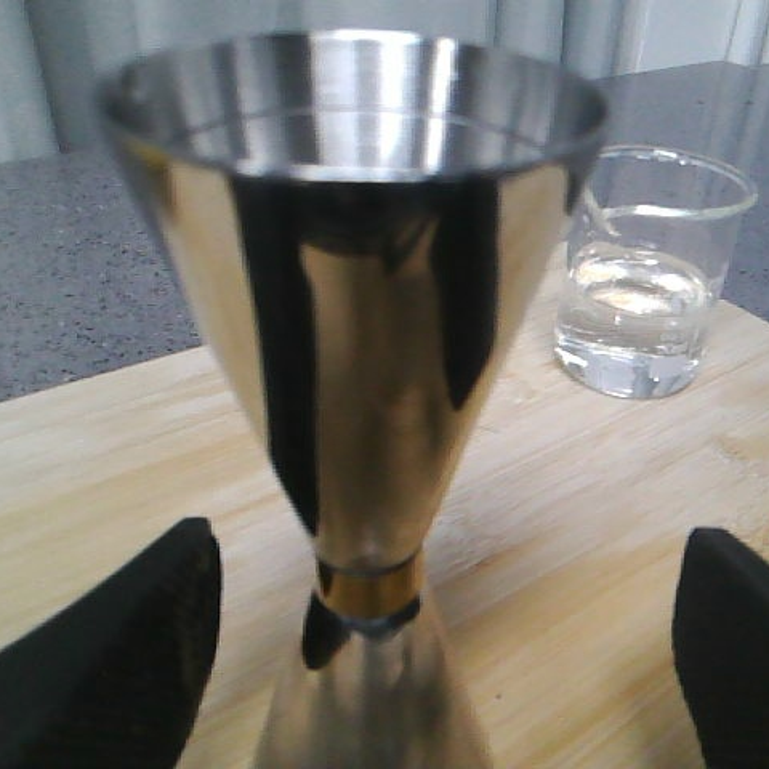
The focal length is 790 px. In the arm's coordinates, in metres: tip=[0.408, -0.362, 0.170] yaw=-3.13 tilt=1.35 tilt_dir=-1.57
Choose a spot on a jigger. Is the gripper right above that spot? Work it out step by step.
Jigger: pixel (364, 385)
Spot straight below the gripper: (440, 665)
Error right in the picture: about -0.013 m
Error up in the picture: about -0.021 m (measured parallel to the ground, though from here the point appears above the landing spot)
Picture right, in the arm's axes = (cos(yaw), sin(yaw)) = (cos(-3.13), sin(-3.13)) = (-1.000, -0.012)
Picture up, in the arm's axes = (-sin(yaw), cos(yaw)) = (0.012, -1.000)
Move = error right * picture right + error up * picture up = -0.013 * (-1.000, -0.012) + (-0.021) * (0.012, -1.000) = (0.013, 0.021) m
Goal = tip + move = (0.408, -0.362) + (0.013, 0.021) = (0.421, -0.341) m
Distance to move = sqrt(0.013^2 + 0.021^2) = 0.025 m
Lined up (within 0.02 m)? 0.025 >= 0.02, so no
